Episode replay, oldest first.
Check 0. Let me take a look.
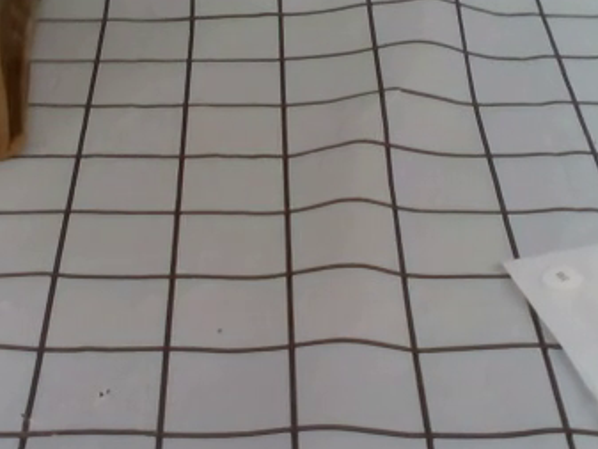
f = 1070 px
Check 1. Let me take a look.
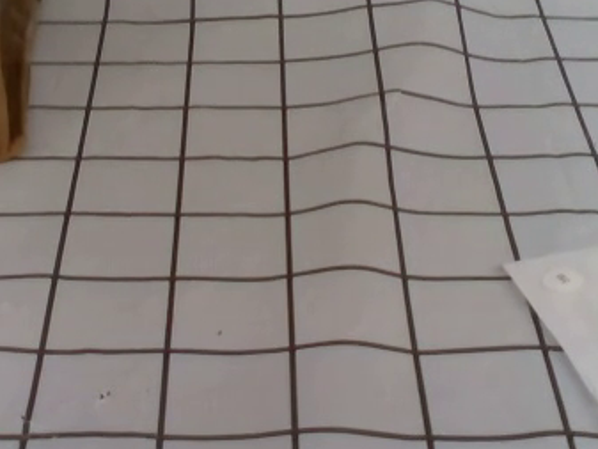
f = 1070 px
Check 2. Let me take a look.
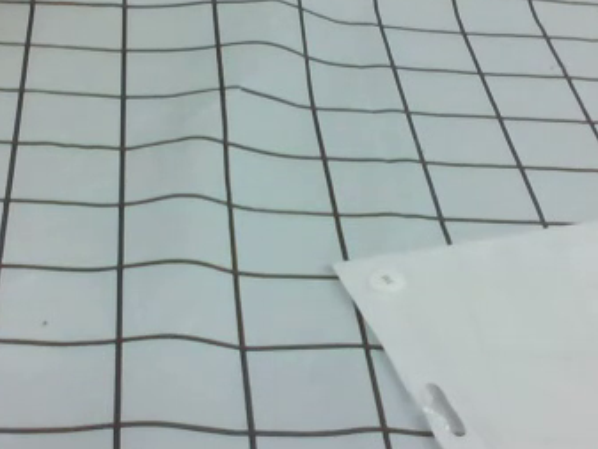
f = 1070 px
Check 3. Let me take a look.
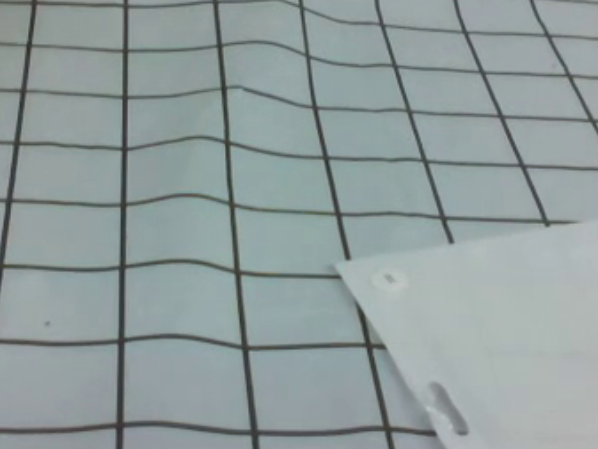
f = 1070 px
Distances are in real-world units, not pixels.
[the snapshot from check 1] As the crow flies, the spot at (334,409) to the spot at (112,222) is 5.4 in.
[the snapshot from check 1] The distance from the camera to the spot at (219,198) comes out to 19.2 in.
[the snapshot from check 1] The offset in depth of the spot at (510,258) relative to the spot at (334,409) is 2.6 in.
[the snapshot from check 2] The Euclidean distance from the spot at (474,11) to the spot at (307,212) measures 8.8 in.
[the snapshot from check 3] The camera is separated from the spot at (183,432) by 15.2 in.
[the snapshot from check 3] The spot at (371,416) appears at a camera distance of 16.0 in.
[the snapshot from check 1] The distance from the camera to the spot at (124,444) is 15.1 in.
